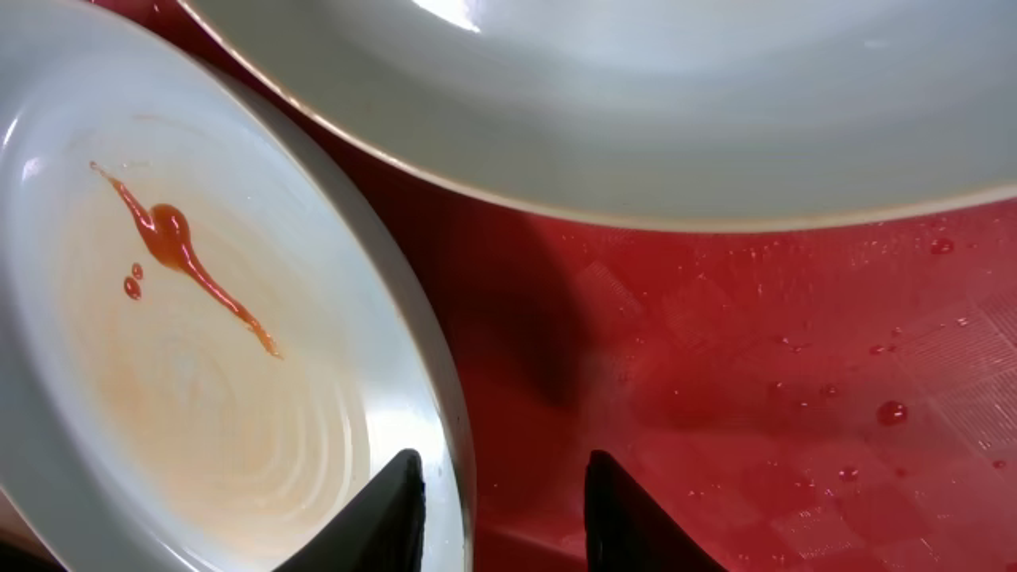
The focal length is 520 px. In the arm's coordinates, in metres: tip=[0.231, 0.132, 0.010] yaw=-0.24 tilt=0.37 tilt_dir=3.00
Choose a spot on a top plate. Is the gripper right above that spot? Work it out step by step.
Top plate: pixel (647, 113)
Where the gripper would land: (537, 404)
Gap right in the image ≈ 0.016 m
Gap up in the image ≈ 0.062 m
Image right, in the arm's axes = (cos(yaw), sin(yaw)) = (cos(-0.24), sin(-0.24)) = (0.971, -0.238)
Image up, in the arm's axes = (-sin(yaw), cos(yaw)) = (0.238, 0.971)
Move = gap right × image right + gap up × image up = 0.016 × (0.971, -0.238) + 0.062 × (0.238, 0.971) = (0.030, 0.056) m
Target = tip + move = (0.231, 0.132) + (0.030, 0.056) = (0.261, 0.188) m
Distance to move = √(0.030² + 0.056²) = 0.064 m
Lined up (within 0.02 m)? 0.064 ≥ 0.02, so no
